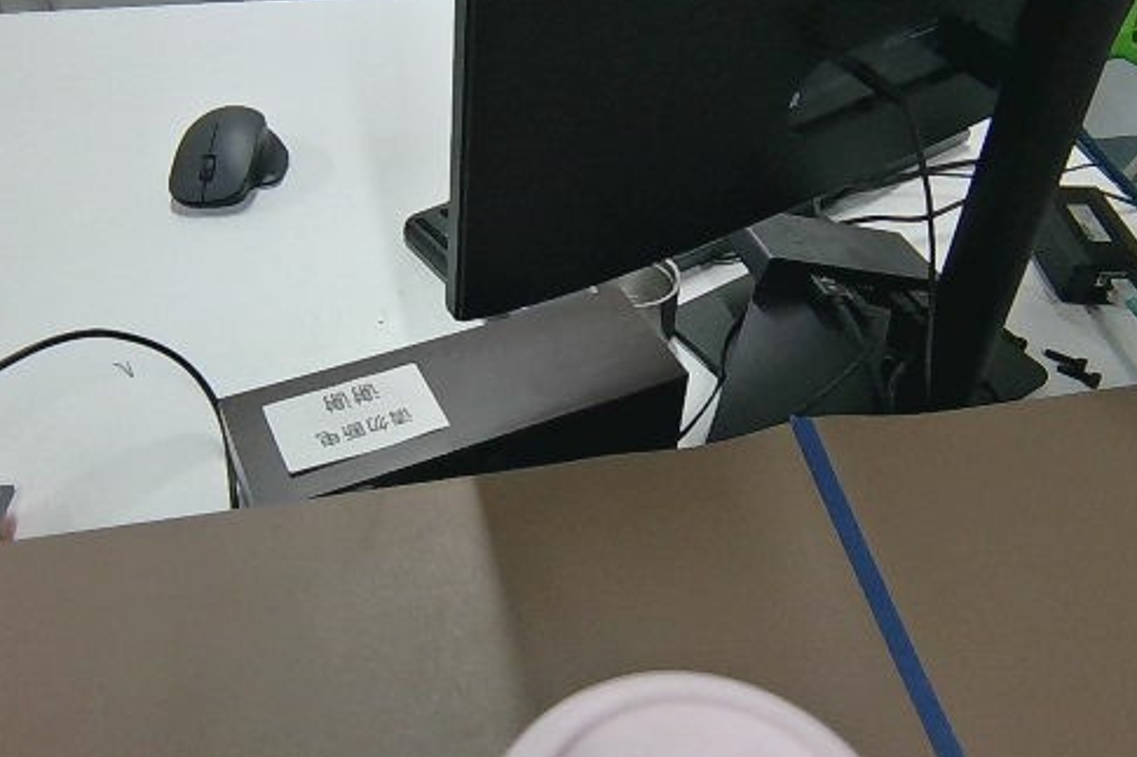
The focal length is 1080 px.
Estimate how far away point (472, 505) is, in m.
0.45
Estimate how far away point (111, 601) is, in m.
0.41
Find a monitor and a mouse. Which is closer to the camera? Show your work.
Monitor: pixel (730, 1), depth: about 43.8 cm
Mouse: pixel (230, 153), depth: about 76.2 cm
Comparison: 43.8 < 76.2
Closer: monitor
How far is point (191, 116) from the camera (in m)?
0.85
